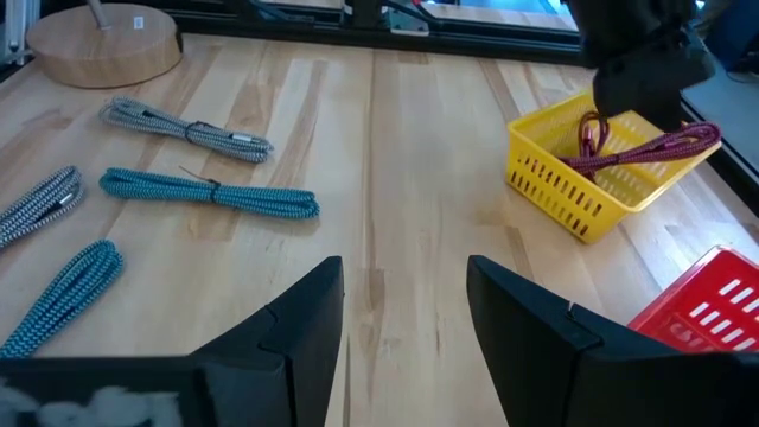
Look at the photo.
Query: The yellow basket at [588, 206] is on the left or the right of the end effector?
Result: right
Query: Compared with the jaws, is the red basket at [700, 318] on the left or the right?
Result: right
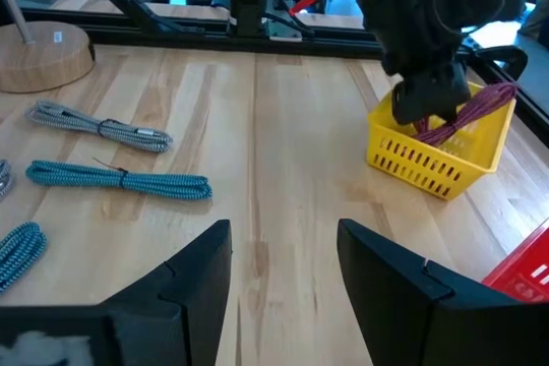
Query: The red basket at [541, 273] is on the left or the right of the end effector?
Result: right
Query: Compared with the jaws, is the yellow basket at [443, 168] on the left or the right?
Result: right
